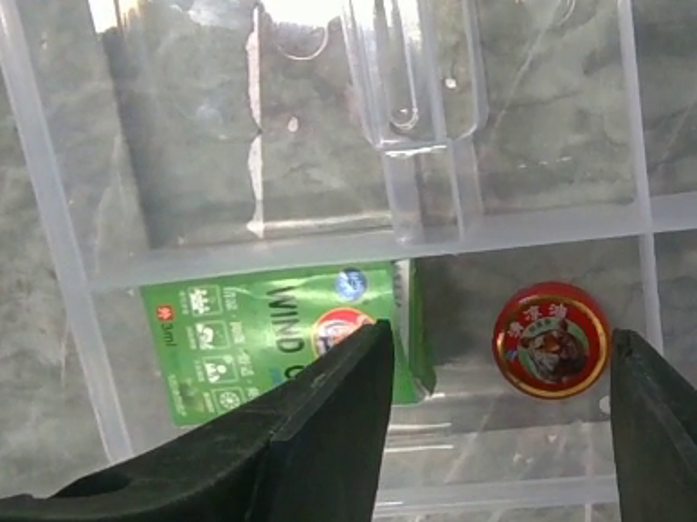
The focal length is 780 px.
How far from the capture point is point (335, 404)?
0.360 feet

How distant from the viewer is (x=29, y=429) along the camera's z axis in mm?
221

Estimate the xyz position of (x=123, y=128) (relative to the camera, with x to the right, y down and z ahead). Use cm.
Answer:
(-4.9, -3.0, 19.1)

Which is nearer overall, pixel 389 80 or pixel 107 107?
pixel 389 80

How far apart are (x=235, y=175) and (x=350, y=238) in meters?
0.030

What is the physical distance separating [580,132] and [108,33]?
106 millimetres

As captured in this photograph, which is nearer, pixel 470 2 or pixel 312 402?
pixel 312 402

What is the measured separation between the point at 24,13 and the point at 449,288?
0.112 metres

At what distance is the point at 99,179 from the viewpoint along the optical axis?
7.72 inches

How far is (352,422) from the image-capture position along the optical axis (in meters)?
0.119

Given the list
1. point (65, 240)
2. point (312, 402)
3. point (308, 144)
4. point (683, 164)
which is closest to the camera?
point (312, 402)

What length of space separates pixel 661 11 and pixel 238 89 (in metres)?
0.093

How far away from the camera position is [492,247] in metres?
0.172

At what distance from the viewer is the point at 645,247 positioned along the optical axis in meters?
0.163

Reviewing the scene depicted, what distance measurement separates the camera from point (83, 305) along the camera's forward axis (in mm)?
206

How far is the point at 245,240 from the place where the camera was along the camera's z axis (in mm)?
190

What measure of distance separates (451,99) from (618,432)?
80mm

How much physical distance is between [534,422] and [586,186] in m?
0.058

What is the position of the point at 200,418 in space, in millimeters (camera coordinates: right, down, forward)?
(-31, 34, 182)

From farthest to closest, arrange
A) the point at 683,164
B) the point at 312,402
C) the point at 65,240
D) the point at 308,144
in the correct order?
1. the point at 65,240
2. the point at 308,144
3. the point at 683,164
4. the point at 312,402

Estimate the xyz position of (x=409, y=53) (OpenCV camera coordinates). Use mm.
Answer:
(13, -44, 167)

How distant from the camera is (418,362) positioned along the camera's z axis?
16.6cm
